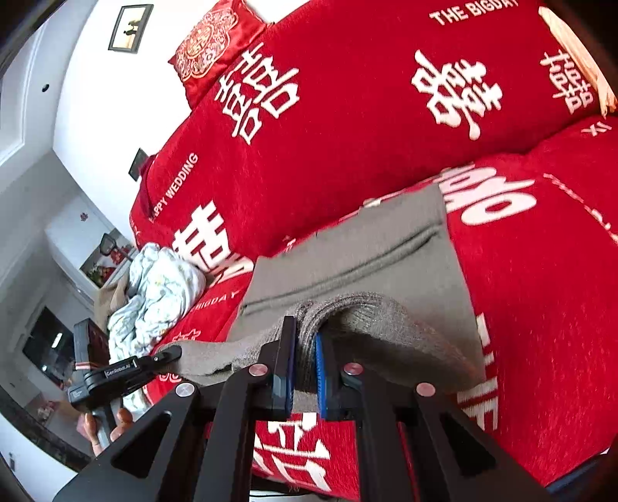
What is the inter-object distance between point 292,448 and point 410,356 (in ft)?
0.670

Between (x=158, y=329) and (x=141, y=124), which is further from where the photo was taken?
(x=141, y=124)

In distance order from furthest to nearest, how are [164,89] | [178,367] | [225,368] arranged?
[164,89] > [178,367] > [225,368]

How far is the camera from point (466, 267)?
218mm

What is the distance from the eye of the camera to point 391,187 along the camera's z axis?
47.5 cm

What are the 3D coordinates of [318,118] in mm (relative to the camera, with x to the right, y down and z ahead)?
(33, -312, 442)

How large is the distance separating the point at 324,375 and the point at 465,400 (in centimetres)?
15.1

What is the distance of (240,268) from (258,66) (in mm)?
646

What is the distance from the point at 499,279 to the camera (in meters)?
0.176

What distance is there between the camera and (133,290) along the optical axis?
82.4 cm

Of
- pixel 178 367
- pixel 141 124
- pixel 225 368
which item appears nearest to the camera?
pixel 225 368

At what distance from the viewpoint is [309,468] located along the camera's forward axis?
192 millimetres

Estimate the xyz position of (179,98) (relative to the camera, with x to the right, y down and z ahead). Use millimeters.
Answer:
(-523, -703, 728)

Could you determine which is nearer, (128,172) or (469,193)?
(469,193)

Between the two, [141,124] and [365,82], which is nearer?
[365,82]

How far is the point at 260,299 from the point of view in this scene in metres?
0.436

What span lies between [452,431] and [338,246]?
0.395 m

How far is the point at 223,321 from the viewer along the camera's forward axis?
590 mm

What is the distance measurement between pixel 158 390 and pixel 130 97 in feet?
4.424

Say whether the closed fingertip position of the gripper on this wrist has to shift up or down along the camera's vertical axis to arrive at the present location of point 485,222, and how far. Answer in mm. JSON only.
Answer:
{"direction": "up", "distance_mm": 90}

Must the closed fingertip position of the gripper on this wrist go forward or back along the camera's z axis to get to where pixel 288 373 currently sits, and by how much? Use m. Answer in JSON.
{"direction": "back", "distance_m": 0.052}

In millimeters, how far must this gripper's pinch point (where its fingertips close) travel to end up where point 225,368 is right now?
112

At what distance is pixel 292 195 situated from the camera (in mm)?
549

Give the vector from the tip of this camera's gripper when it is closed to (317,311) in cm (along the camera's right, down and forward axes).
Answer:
(0.6, -1.4, -1.7)

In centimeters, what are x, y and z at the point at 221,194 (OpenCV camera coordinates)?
(-25.1, -21.6, 68.5)

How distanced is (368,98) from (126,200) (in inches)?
63.97

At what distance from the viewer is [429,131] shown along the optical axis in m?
0.357
